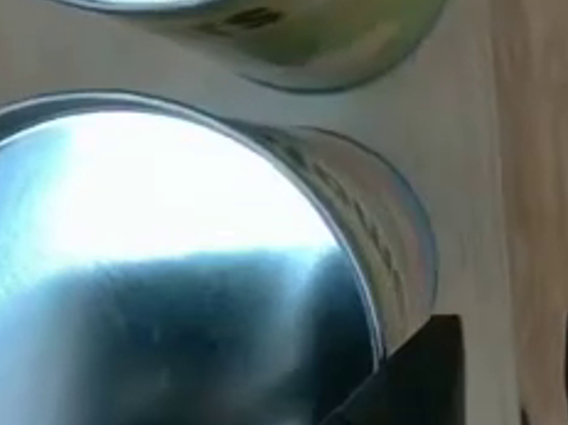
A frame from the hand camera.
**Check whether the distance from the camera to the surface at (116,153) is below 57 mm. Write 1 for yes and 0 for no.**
0

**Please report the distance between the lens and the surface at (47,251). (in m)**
Estimated at 0.110 m.

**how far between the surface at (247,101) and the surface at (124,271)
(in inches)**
About 4.8 in, straight-line.

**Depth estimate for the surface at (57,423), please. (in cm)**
Looks like 11.0 cm.

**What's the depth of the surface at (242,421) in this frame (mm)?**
Around 105 mm.

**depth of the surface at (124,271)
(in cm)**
I'd say 10.8 cm.

